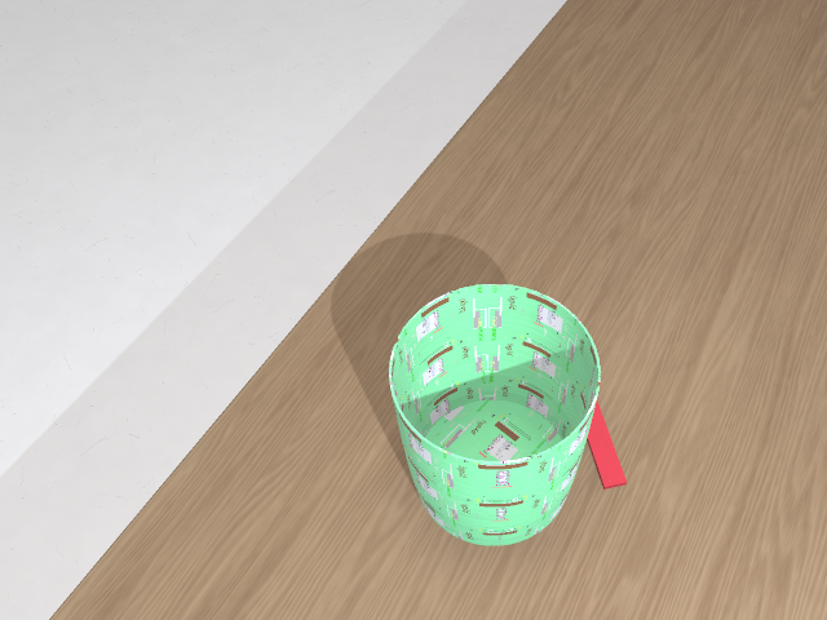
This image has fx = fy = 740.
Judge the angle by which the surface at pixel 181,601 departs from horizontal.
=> roughly 0 deg
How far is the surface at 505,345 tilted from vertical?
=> roughly 1 deg
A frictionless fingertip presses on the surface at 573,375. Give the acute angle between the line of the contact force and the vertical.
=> roughly 89 deg
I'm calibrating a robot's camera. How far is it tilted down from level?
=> roughly 53 deg
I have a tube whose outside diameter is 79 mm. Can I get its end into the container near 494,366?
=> yes
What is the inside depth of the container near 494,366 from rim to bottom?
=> roughly 147 mm
